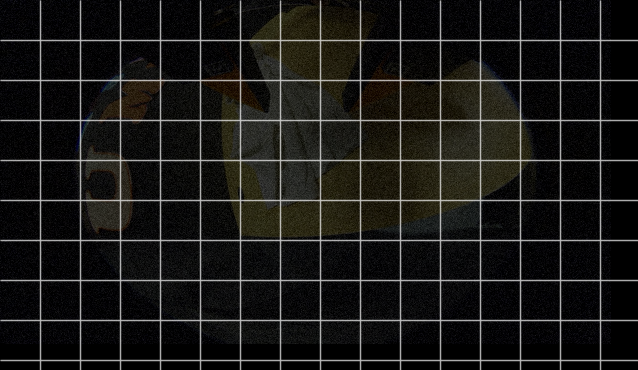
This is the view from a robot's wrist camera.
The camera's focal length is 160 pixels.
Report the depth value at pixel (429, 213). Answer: Approximately 4.4 in.
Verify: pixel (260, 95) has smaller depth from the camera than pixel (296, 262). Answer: yes
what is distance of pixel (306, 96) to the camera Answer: It's 7.7 in away.
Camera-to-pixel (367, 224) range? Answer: Somewhere near 6.4 in.
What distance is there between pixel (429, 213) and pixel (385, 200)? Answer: Roughly 2.1 in.
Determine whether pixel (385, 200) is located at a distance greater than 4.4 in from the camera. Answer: yes
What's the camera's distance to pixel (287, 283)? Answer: Roughly 12.0 in.
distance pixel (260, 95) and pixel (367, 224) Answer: Around 7.4 in.
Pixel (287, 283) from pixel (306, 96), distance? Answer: I get 19.2 in.
